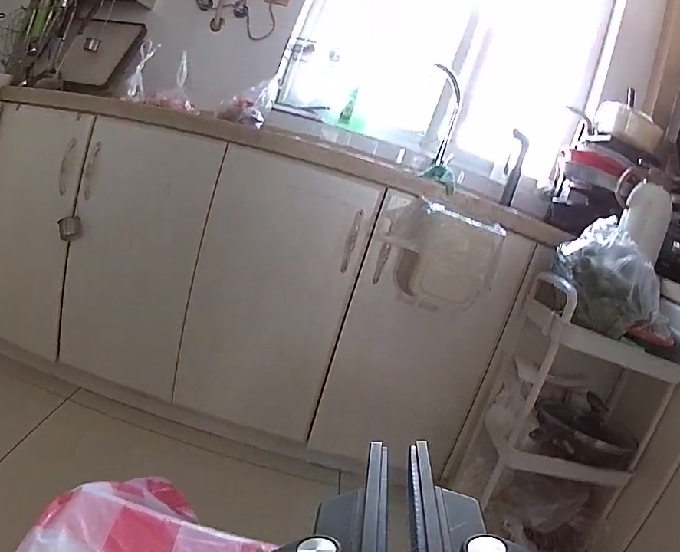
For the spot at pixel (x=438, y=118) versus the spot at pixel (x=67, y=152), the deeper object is the spot at pixel (x=438, y=118).
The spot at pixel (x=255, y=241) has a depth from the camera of one hundred five centimetres.
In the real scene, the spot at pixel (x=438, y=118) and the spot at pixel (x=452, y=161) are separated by sixteen centimetres, point to point.
